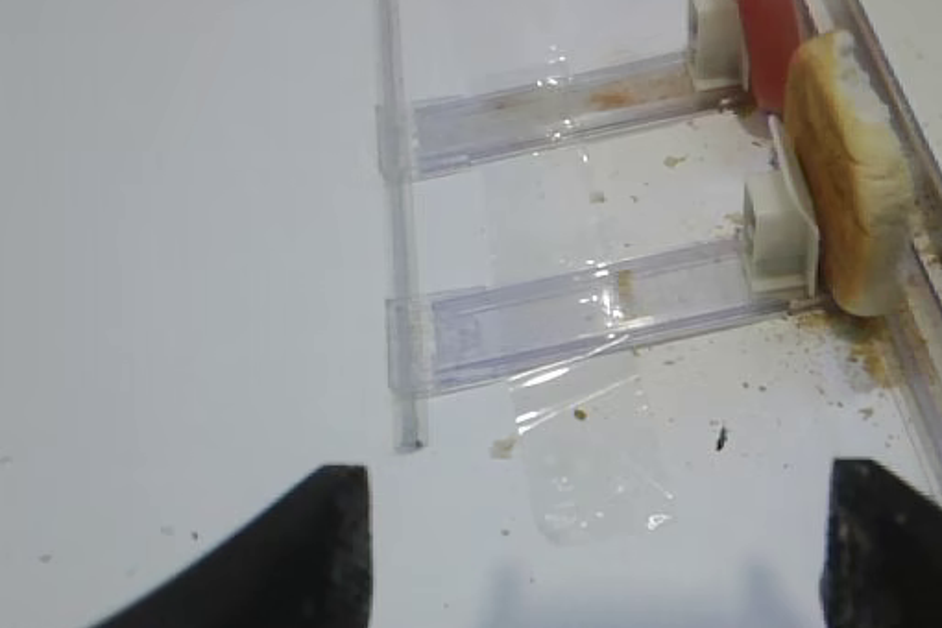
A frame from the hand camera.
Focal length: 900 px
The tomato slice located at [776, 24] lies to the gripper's right.
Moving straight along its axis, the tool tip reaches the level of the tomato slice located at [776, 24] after 227 millimeters.
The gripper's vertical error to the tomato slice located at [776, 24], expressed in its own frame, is 49 millimeters up.
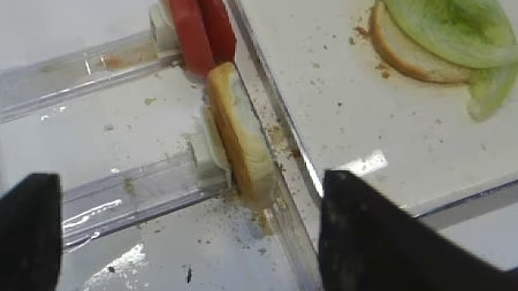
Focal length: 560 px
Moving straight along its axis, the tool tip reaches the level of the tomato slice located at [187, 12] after 244 millimeters.
